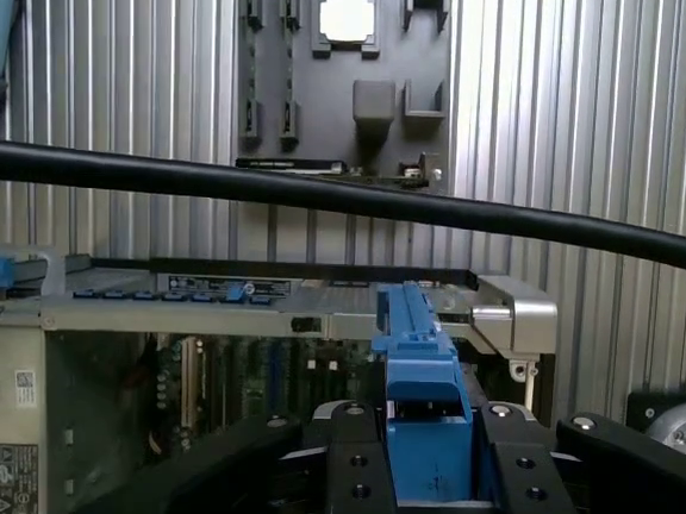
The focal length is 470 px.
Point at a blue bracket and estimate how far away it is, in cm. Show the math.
Location: (430, 446)
Endpoints: (388, 398), (464, 386)
Span in the image = √((464 − 388)² + (398 − 386)²) = 77 px
Physical span ≈ 1.9 cm
Depth = focal length × physical span / span in the image = 470 × 1.9 / 77 = 11.6 cm
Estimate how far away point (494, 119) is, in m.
0.47
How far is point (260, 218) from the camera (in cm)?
46.9
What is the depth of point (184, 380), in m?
0.45
